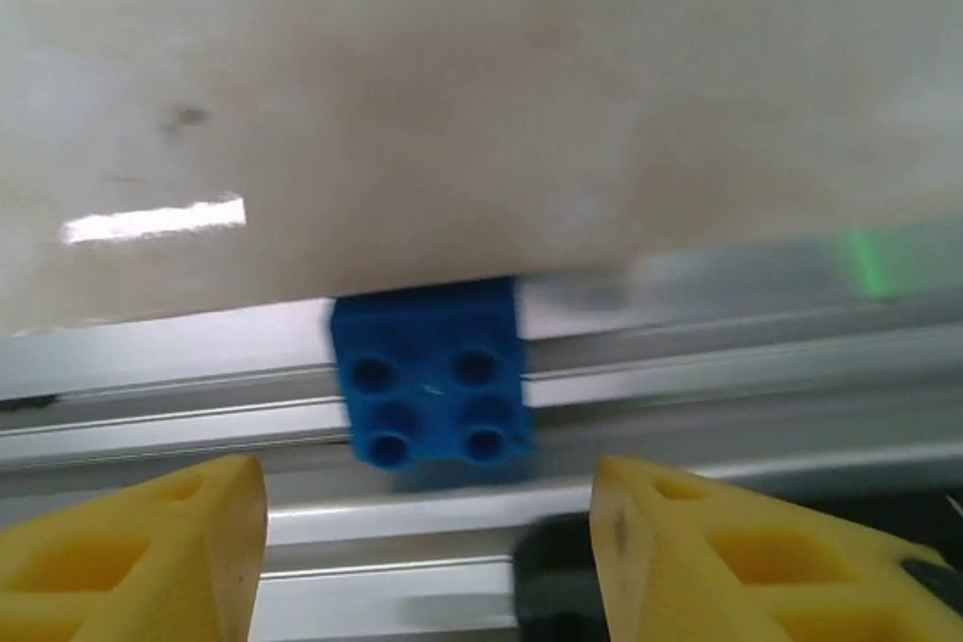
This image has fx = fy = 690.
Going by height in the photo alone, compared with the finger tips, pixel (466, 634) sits lower.
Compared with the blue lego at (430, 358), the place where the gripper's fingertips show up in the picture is lower.
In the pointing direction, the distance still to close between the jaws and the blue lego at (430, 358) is 2.1 cm.
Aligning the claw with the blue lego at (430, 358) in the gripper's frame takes 0.0 cm right and 0.7 cm up.
